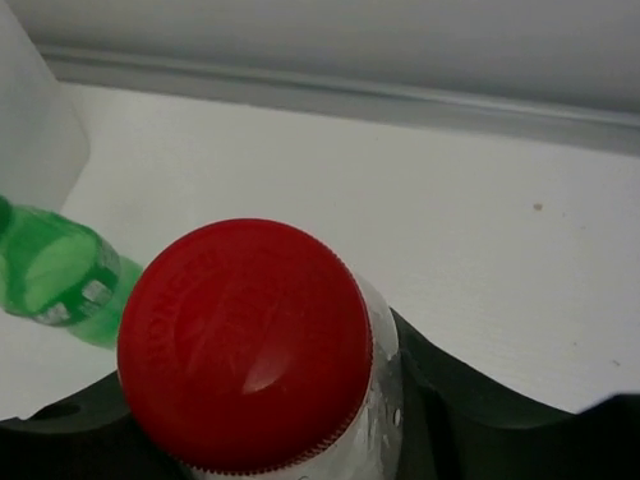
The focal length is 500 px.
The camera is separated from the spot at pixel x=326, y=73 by 45 cm.
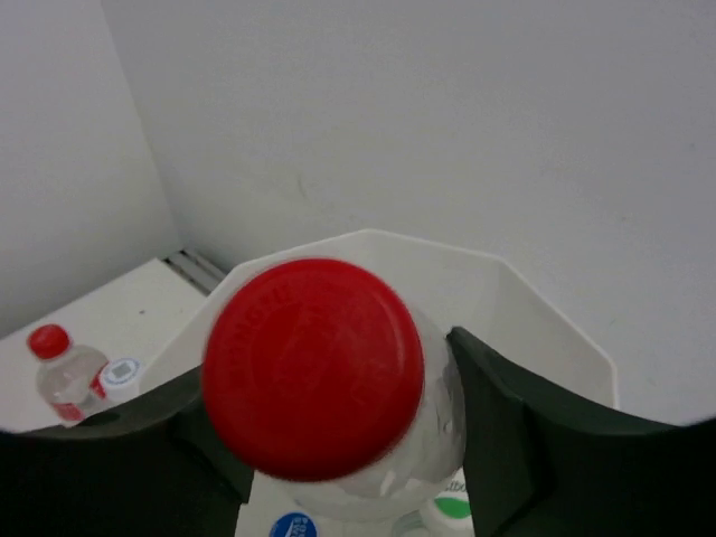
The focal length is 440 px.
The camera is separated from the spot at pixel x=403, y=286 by 30 cm.
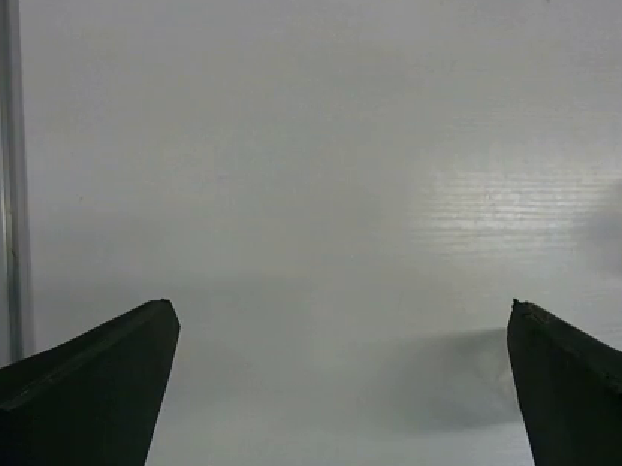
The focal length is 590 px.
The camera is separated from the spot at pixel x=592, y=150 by 39 cm.
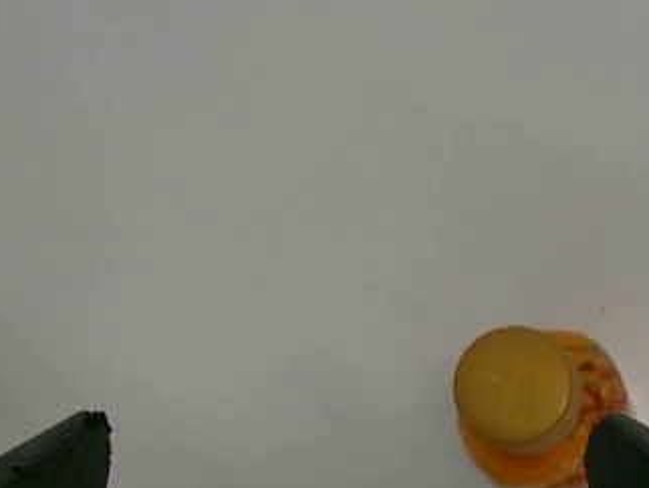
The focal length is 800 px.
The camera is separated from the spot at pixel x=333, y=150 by 44 cm.
